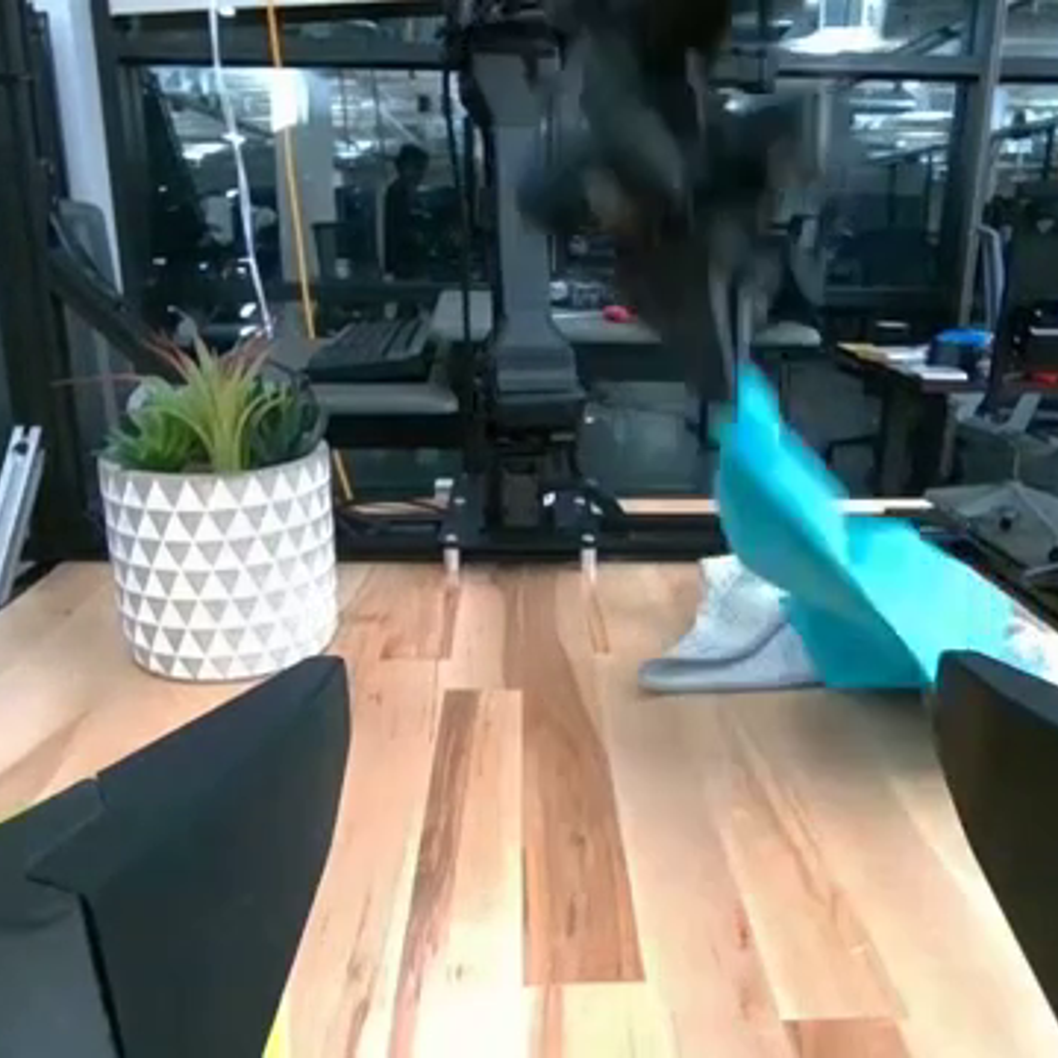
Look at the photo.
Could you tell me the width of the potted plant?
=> 11.9 centimeters
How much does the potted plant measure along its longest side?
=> 18.7 centimeters
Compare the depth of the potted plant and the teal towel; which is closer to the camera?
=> the teal towel
